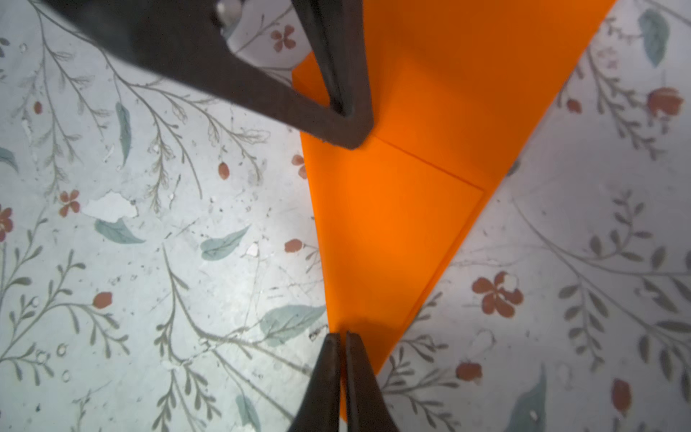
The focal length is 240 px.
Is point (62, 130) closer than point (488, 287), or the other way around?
point (488, 287)

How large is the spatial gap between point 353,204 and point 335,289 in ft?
0.112

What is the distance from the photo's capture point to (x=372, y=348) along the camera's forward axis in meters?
0.096

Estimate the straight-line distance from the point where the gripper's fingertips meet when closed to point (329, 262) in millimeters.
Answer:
31

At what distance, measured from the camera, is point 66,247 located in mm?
126

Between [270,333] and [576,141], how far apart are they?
0.146 metres

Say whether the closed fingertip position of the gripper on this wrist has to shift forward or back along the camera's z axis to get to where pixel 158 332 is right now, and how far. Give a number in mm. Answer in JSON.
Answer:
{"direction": "forward", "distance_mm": 18}

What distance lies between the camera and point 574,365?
0.086 metres

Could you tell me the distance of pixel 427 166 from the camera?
0.330 feet

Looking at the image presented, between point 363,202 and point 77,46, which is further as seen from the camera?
point 77,46

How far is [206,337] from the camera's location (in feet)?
0.355

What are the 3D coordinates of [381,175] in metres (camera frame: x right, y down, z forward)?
(0.016, -0.014, 0.103)

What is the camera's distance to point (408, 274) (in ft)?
0.318

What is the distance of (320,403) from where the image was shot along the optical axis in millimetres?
62

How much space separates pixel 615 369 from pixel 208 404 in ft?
0.516

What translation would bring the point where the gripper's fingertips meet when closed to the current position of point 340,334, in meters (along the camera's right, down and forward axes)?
(0.000, -0.003, 0.004)

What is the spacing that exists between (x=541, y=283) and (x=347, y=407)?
8.2 centimetres

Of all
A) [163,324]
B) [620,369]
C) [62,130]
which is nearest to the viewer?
[620,369]

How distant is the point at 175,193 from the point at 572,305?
17.6 cm

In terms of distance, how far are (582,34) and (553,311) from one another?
0.345 feet

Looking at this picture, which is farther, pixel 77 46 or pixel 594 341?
pixel 77 46

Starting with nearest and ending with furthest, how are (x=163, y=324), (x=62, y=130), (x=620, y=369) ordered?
(x=620, y=369) < (x=163, y=324) < (x=62, y=130)

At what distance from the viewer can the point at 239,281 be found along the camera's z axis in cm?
10.9

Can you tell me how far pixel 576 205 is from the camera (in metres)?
0.093

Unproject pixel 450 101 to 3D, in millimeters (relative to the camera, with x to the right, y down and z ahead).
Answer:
(45, -43, 102)

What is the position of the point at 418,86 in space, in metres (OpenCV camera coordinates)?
(0.033, -0.050, 0.105)

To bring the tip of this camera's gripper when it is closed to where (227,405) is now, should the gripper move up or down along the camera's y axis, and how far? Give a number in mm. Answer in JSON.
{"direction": "down", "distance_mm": 28}
